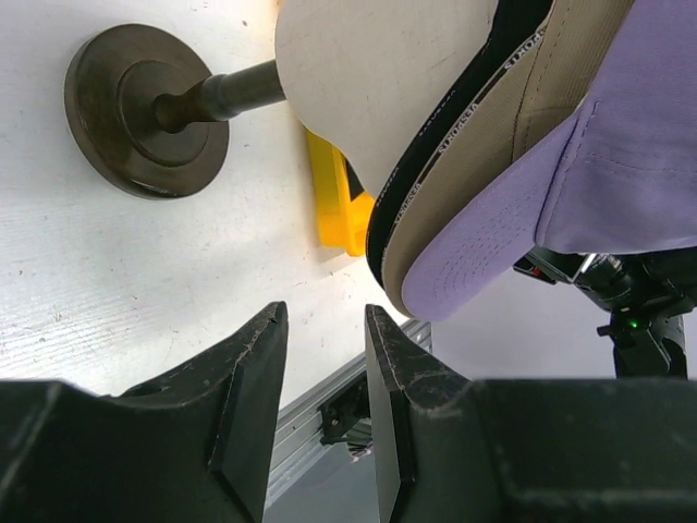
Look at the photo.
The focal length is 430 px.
**Question:** Tell me: right or left, which way does the tan hat near x=512, y=141 have to move to be centred across the width of the photo?
**Answer:** left

**Question:** Please indicate whether the black hat near x=418, y=161 is to the left or right of the robot's gripper in the image.
**Answer:** right

